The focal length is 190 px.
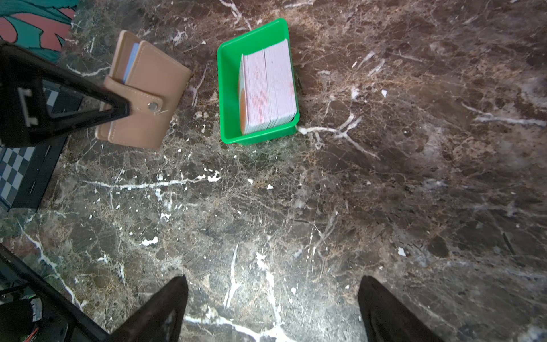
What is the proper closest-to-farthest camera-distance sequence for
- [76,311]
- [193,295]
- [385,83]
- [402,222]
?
[402,222] → [385,83] → [193,295] → [76,311]

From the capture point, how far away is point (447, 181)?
18.4cm

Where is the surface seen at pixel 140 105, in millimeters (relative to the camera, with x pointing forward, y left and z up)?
(191, 130, 65)

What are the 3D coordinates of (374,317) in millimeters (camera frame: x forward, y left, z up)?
(81, -44, -55)

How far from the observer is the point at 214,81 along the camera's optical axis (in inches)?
11.90

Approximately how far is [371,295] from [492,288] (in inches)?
6.61

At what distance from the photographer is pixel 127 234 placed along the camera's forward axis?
30.6 cm

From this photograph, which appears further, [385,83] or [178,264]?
[178,264]

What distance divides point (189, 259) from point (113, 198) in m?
0.188

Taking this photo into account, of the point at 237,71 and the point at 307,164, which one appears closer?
the point at 307,164

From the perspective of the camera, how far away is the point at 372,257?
7.61 inches

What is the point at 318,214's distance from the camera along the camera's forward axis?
0.217 metres

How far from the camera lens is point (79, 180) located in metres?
0.370

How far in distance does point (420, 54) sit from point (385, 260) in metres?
0.211

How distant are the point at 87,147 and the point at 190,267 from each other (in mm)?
330

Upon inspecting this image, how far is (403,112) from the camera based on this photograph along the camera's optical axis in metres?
0.207

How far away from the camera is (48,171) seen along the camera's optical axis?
0.399m
